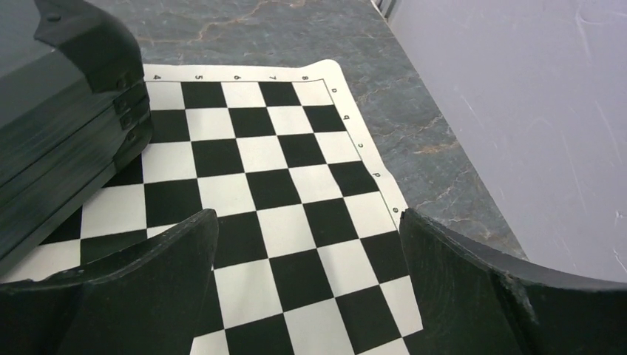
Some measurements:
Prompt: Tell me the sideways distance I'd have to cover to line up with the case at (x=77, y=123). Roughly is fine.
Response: That's 5 inches left.

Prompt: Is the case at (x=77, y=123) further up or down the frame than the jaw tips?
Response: In the frame, the case at (x=77, y=123) appears further up.

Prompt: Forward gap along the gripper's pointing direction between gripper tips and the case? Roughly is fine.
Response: 2 inches along the approach axis.

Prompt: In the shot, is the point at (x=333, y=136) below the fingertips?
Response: No.

